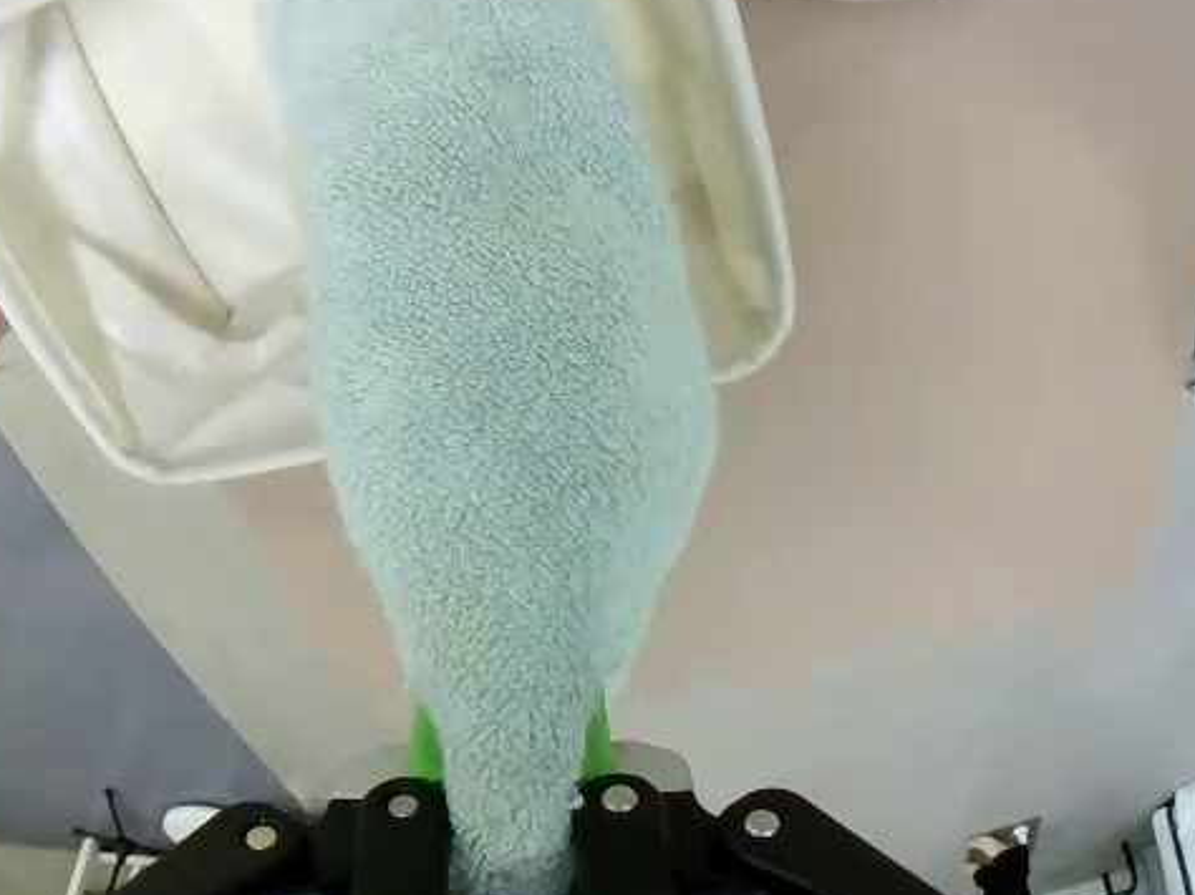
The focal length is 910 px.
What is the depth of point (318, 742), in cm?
241.4
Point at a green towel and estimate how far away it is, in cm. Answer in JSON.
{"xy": [515, 389], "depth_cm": 13.3}
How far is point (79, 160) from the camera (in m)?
0.373
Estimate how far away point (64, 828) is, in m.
3.038
